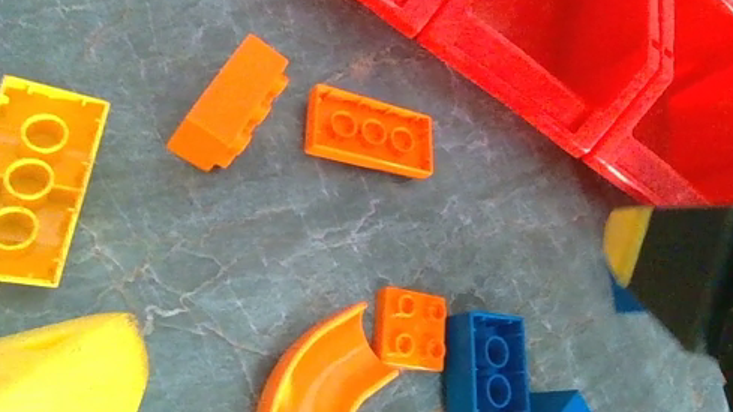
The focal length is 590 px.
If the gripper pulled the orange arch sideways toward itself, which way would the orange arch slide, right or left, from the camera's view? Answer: right
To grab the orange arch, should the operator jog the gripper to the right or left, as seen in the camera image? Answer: left
